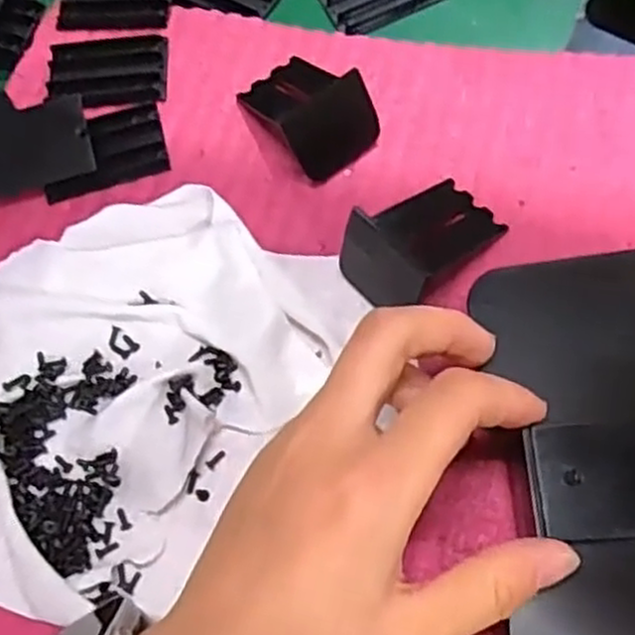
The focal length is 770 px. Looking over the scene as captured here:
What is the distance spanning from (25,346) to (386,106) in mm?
179

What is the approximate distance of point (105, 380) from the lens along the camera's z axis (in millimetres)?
299

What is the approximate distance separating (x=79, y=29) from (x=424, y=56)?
0.530 ft

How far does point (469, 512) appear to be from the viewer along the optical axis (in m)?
0.267

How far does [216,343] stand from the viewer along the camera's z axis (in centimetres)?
29.4

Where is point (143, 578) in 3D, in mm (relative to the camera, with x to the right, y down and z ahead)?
(-61, 92, 273)

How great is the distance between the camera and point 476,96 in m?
0.332

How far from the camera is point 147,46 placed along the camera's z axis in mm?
361

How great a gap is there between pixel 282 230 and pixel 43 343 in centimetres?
10.4

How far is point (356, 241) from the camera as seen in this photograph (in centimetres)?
29.0

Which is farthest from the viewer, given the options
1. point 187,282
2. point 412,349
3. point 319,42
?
point 319,42

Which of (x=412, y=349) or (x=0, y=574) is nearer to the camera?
(x=412, y=349)

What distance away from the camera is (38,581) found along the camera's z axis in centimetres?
27.0

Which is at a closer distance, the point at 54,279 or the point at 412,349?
the point at 412,349

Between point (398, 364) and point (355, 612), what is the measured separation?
2.82 inches

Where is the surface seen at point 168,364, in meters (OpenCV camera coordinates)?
(-0.057, 0.018, 0.302)

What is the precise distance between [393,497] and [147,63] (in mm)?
244

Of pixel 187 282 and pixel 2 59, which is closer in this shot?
pixel 187 282

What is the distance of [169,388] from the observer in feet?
0.966

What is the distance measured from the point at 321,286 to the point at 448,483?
9.2 centimetres

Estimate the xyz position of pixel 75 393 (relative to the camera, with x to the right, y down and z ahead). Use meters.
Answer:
(-0.092, 0.029, 0.301)

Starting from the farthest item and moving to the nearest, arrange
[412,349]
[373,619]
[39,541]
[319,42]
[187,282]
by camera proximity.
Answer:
[319,42] > [187,282] > [39,541] > [412,349] > [373,619]

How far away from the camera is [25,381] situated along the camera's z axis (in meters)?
0.303
